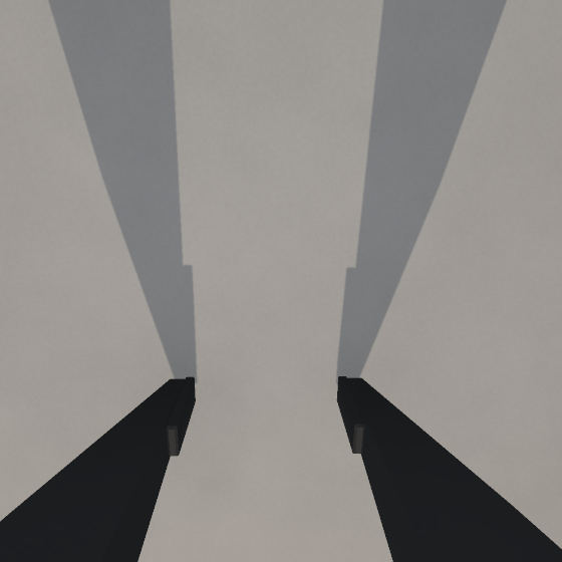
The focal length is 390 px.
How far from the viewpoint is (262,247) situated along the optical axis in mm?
96

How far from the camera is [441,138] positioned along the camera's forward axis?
0.09 metres

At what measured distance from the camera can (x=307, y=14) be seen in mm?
82

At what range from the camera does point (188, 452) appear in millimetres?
111

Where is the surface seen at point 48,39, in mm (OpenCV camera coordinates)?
(-49, -51, 82)

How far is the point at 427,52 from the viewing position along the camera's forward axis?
3.34 inches

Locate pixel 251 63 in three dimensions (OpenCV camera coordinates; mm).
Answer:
(-6, -47, 84)

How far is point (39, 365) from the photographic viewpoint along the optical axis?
0.10 meters

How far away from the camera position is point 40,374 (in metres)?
0.10

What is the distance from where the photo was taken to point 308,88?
0.09 meters

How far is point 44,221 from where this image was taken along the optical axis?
0.09 metres

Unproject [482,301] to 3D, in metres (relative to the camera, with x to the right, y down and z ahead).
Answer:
(0.052, 0.005, 0.101)
